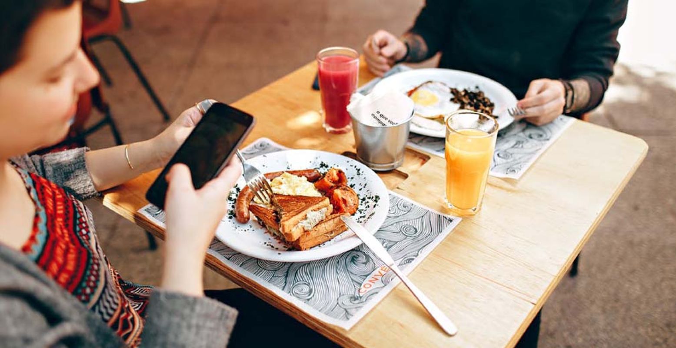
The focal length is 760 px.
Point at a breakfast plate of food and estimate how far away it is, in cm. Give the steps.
Pixel: (303, 206)
Edges: (217, 229), (384, 186)
Size in the image = √((384 − 217)² + (229 − 186)²) = 172 px
Physical size ≈ 24.2 cm
Distance from the camera = focal length × physical size / size in the image = 760 × 24.2 / 172 = 106.9 cm
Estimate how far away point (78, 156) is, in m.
1.107
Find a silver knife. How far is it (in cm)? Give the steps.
Pixel: (399, 273)
Edges: (343, 215), (455, 333)
Size in the image = √((455 − 343)² + (333 − 215)²) = 163 px
Physical size ≈ 20.8 cm
Distance from the camera = focal length × physical size / size in the image = 760 × 20.8 / 163 = 97.0 cm
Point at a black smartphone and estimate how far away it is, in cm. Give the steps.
Pixel: (206, 148)
Edges: (151, 202), (243, 111)
Size in the image = √((243 − 151)² + (202 − 111)²) = 129 px
Physical size ≈ 16.0 cm
Distance from the camera = focal length × physical size / size in the image = 760 × 16.0 / 129 = 94.3 cm
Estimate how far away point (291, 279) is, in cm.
98.5
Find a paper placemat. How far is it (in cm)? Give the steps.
Pixel: (344, 271)
Edges: (142, 214), (458, 222)
Size in the image = √((458 − 142)² + (222 − 214)²) = 316 px
Physical size ≈ 41.7 cm
Distance from the camera = focal length × physical size / size in the image = 760 × 41.7 / 316 = 100.3 cm
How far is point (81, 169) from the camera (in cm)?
110.4
